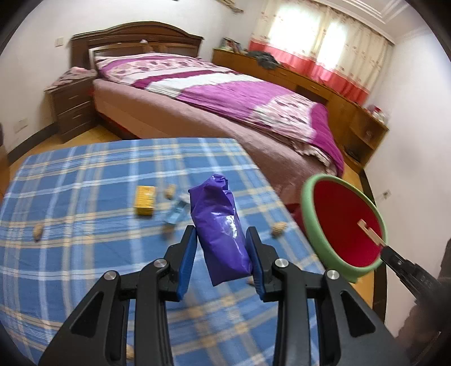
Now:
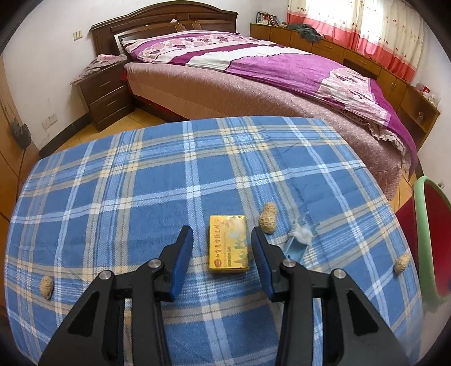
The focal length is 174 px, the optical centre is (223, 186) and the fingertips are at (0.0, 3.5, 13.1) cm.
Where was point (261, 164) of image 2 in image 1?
[174, 166]
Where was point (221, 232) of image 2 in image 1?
[141, 192]
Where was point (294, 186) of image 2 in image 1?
[190, 177]
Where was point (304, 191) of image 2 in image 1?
[197, 180]
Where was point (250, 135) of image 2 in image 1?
[172, 150]
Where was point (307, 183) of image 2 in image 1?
[201, 176]
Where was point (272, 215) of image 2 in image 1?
[172, 189]
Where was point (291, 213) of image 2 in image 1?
[184, 189]
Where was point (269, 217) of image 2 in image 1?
[171, 190]
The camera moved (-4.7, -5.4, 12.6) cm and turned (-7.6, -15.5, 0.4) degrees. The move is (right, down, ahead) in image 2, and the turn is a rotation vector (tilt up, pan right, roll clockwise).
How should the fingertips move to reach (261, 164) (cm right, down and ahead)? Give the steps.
In image 1: (174, 166)
Lens distortion: too large to triangulate
Depth by eye ≈ 18.2 cm
Right of the camera = (x - centre x) * depth / focal length = (261 - 223) * 18.2 / 174 = 4.0 cm
Down from the camera = (y - centre y) * depth / focal length = (164 - 186) * 18.2 / 174 = -2.3 cm
From the fingertips = (right, down, depth) - fingertips = (4.0, -2.3, 18.2) - (0.0, 3.5, 13.1) = (4.0, -5.8, 5.1) cm
Between the fingers? no
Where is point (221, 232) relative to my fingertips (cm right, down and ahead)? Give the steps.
In image 1: (141, 192)
Lens distortion: small
With the camera's turn undone = (141, 192) rotated by (7.6, 15.5, -0.4) degrees = (193, 170)
Parallax in y = 170 - 232 = -62 px
Pixels from centre = 170 - 186 = -16 px
Depth = (focal length * move down - pixels from centre * move ahead) / parallax = (174 * (-5.4) - (-16) * 12.6) / (-62) = (-939.6 - (-201.6)) / (-62) = -738 / (-62) = 11.9 cm
Right of the camera ≈ -0.2 cm
Down from the camera ≈ 3.3 cm
From the fingertips = (right, down, depth) - fingertips = (-0.2, 3.3, 11.9) - (0.0, 3.5, 13.1) = (-0.2, -0.2, -1.2) cm
Between the fingers? yes
